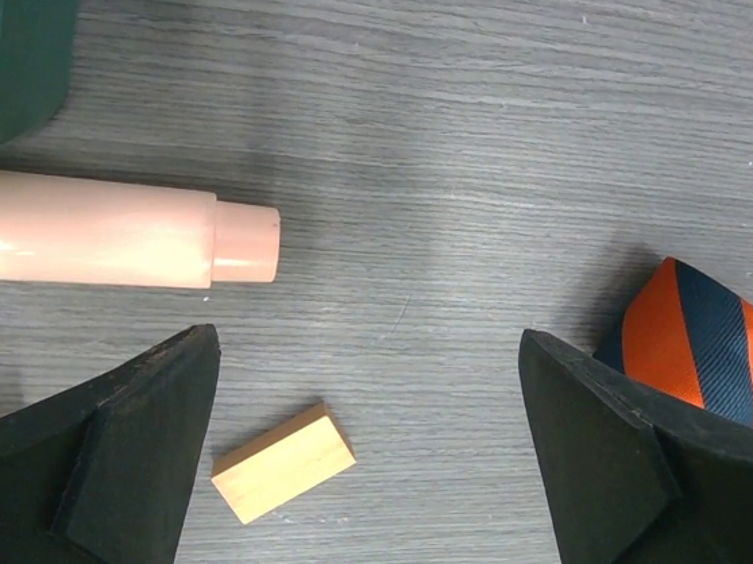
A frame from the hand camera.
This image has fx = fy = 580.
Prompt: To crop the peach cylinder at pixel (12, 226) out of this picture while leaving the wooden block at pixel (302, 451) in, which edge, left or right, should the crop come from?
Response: left

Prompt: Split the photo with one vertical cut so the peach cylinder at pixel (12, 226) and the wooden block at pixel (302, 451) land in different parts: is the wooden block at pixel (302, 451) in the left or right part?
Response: right

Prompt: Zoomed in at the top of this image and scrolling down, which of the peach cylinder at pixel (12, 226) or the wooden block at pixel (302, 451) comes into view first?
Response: the peach cylinder

